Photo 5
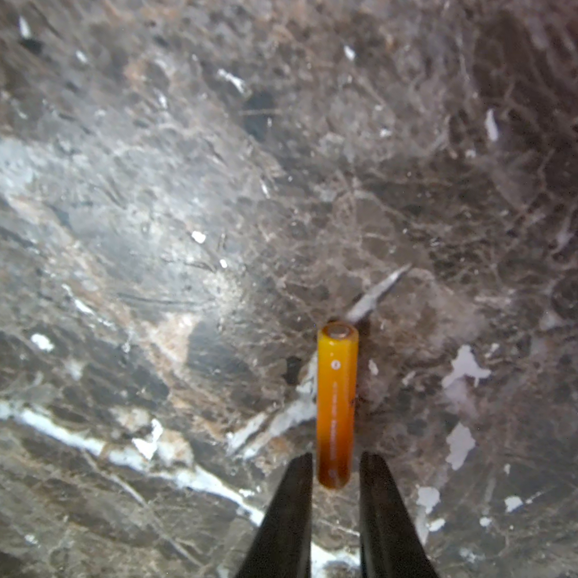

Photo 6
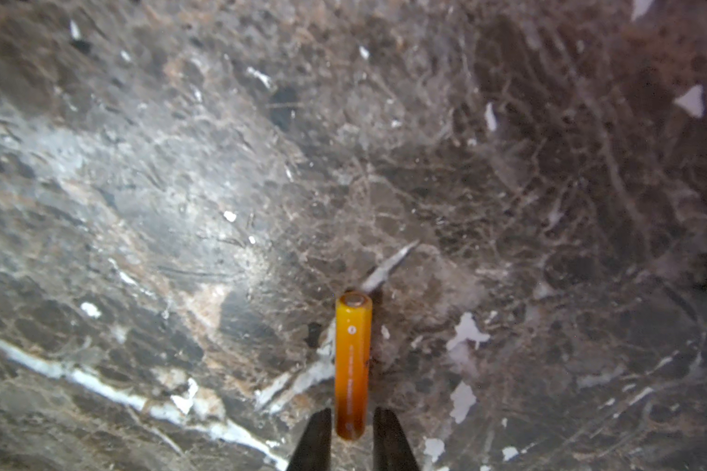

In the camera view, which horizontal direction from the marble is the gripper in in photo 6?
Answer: Right
